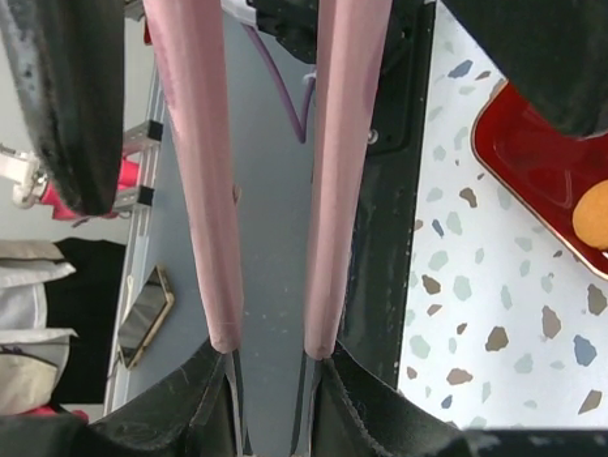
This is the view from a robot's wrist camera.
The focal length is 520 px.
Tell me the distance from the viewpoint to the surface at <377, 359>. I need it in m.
approximately 0.430 m

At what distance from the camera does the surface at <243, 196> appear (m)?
approximately 0.633 m

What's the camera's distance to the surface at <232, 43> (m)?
approximately 0.730 m

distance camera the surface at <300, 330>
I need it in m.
approximately 0.508 m

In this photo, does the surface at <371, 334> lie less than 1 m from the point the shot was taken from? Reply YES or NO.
YES

